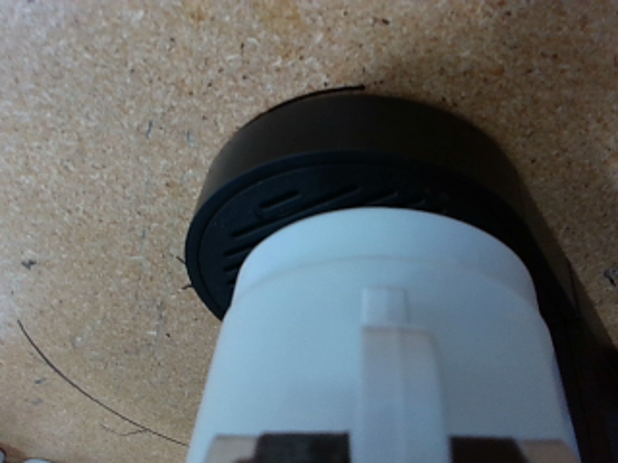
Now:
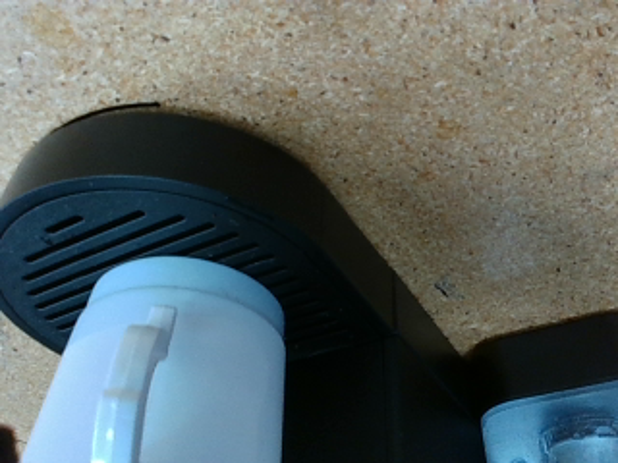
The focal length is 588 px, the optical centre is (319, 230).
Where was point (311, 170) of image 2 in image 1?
[500, 151]
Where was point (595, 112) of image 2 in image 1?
out of view
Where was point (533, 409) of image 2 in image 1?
out of view
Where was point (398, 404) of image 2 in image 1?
[586, 386]
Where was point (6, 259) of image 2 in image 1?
[215, 234]
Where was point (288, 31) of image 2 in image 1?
[508, 10]
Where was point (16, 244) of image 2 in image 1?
[229, 219]
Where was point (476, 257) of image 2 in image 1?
out of view
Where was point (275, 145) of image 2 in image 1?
[468, 126]
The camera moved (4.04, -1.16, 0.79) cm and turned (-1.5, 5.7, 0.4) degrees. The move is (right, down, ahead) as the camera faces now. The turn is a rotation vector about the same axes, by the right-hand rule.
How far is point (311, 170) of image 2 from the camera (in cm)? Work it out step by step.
In image 1: (500, 151)
Lens distortion: small
With the camera's turn undone = (500, 151) rotated by (1.5, -5.7, -0.4) degrees = (438, 136)
Parallax in x = 438 - 311 = 127 px
Pixels from centre = 438 - 319 = 119 px
Depth = (focal length * move right - pixels from centre * move ahead) / parallax = (588 * 4.04 - 119 * 0.79) / 127 = (2375.52 - 94.01) / 127 = 2281.51 / 127 = 18.0 cm
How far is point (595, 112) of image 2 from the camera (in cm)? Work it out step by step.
In image 1: out of view, so can't triangulate
Estimated depth: about 16.3 cm
